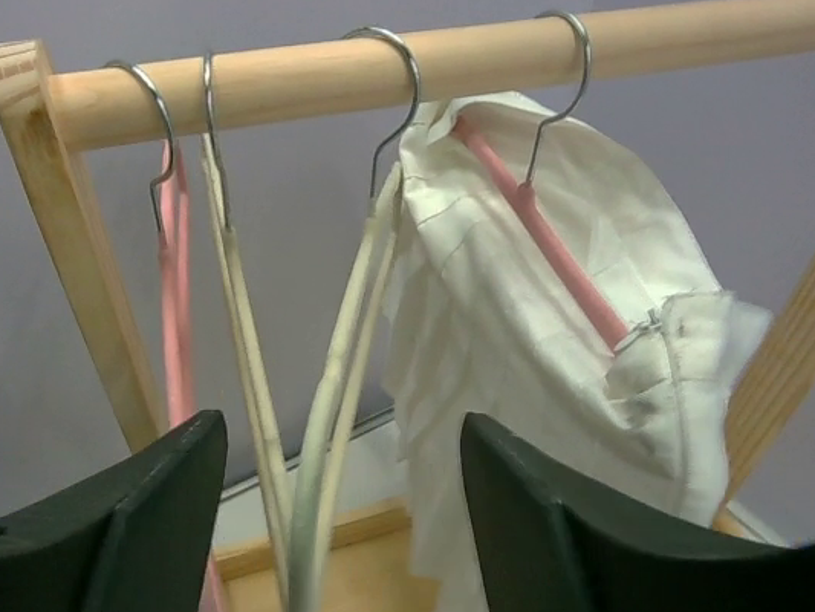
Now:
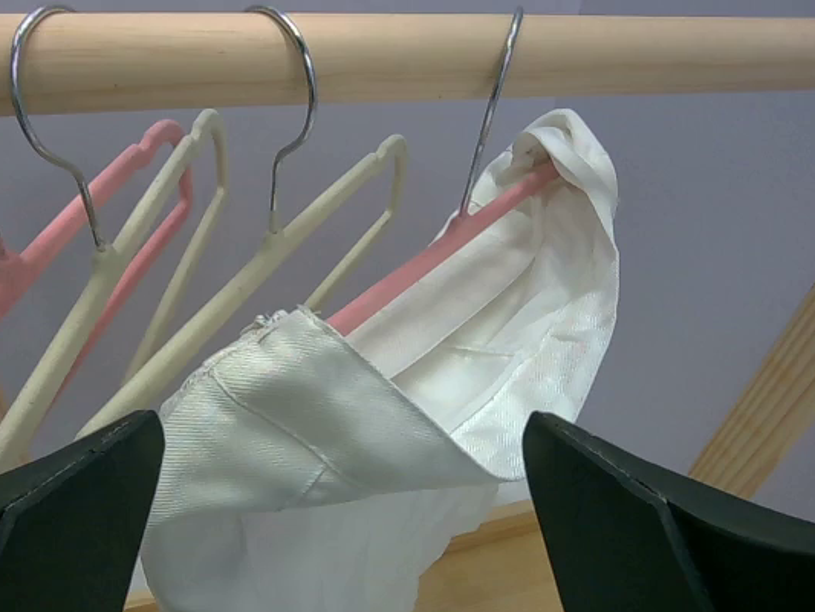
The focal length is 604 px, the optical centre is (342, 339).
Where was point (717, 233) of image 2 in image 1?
[742, 180]
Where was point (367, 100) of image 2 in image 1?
[453, 97]
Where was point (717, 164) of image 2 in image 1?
[739, 115]
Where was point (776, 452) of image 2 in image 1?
[808, 377]
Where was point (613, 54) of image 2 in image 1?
[650, 40]
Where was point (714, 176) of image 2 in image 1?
[737, 127]
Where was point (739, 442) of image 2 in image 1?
[773, 372]
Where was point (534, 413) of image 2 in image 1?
on the gripper
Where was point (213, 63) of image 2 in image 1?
[339, 81]
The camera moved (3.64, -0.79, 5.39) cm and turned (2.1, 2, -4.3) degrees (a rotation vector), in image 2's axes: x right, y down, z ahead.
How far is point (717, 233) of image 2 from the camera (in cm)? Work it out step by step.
In image 1: (742, 180)
Lens distortion: small
With the camera's turn undone = (742, 180) rotated by (-2.1, -2, 4.3) degrees = (719, 235)
Disparity in x = 719 - 717 = 2 px, too small to triangulate
Depth by eye ≈ 56.3 cm
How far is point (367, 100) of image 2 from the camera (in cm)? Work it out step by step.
In image 1: (453, 97)
Lens distortion: small
With the camera's turn undone = (453, 97) rotated by (-2.1, -2, 4.3) degrees = (447, 132)
Disparity in x = 447 - 367 = 80 px
Pixels from centre = 447 - 342 = 105 px
Depth = (focal length · move right - pixels from centre · move ahead) / disparity = (604 · 3.64 - 105 · 5.39) / 80 = (2198.56 - 565.95) / 80 = 1632.61 / 80 = 20.4 cm
